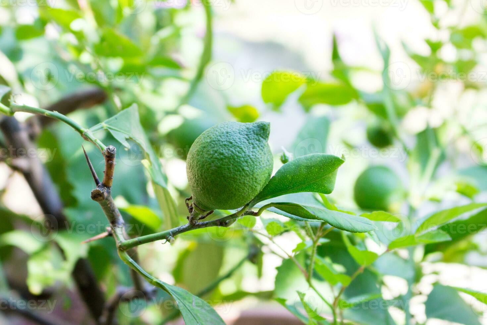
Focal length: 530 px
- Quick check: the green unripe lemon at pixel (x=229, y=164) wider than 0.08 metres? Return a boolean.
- False
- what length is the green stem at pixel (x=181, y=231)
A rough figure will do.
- Approximately 0.07 metres.
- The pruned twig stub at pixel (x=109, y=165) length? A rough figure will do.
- Approximately 0.02 metres.
